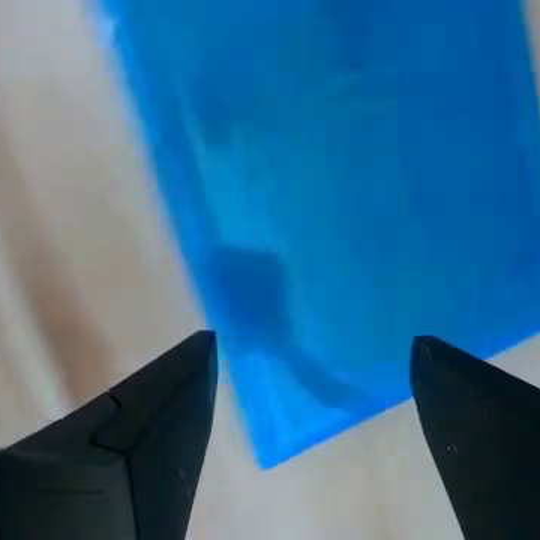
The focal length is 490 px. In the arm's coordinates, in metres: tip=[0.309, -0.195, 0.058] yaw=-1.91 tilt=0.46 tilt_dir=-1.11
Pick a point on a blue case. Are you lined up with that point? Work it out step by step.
Blue case: pixel (339, 113)
Going straight down, the gripper lands at: (266, 332)
Error right in the image ≈ 0.022 m
Error up in the image ≈ 0.068 m
Image right, in the arm's axes = (cos(yaw), sin(yaw)) = (cos(-1.91), sin(-1.91)) = (-0.333, -0.943)
Image up, in the arm's axes = (-sin(yaw), cos(yaw)) = (0.943, -0.333)
Move = error right × image right + error up × image up = 0.022 × (-0.333, -0.943) + 0.068 × (0.943, -0.333) = (0.057, -0.043) m
New position = tip + move = (0.309, -0.195) + (0.057, -0.043) = (0.366, -0.238) m
Distance to move = √(0.057² + (-0.043)²) = 0.071 m
Lined up (within 0.02 m)? 0.071 ≥ 0.02, so no
